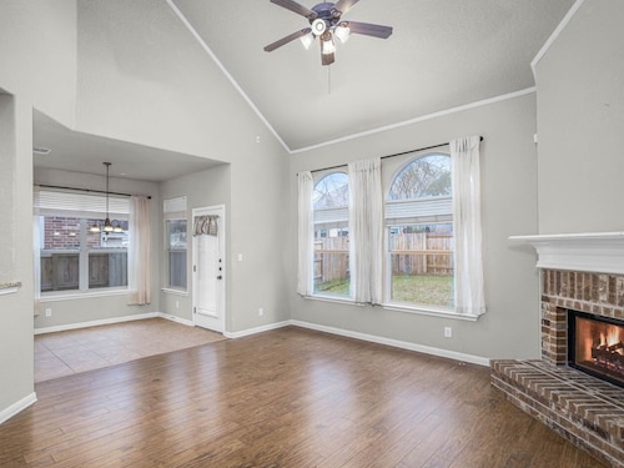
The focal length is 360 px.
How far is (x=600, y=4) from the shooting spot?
308 cm

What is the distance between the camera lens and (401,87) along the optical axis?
466 cm

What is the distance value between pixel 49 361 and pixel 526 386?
5.36 meters

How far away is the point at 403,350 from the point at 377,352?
0.39 m

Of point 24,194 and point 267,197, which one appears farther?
point 267,197

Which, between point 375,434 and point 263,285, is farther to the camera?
point 263,285

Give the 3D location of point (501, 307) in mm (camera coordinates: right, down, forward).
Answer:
(2184, 855, 4323)

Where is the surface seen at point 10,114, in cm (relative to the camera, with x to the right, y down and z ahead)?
(-267, -106, 298)

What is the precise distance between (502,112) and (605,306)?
2373 millimetres

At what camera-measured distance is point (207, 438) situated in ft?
8.93

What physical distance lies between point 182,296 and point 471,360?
494 cm

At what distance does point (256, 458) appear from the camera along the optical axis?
8.16ft

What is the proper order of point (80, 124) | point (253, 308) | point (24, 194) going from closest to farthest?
point (24, 194), point (80, 124), point (253, 308)

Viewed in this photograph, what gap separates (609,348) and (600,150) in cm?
168

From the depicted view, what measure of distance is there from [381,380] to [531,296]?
1.90 metres

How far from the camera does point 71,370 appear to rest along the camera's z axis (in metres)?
4.14

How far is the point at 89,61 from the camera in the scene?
3862mm

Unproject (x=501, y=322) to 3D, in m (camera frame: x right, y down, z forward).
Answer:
(2.18, 1.03, 4.33)

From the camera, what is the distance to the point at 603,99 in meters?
3.11

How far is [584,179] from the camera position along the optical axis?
3.27 m

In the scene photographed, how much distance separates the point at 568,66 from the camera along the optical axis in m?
3.45

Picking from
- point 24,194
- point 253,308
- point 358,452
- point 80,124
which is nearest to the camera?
point 358,452

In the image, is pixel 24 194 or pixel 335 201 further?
pixel 335 201
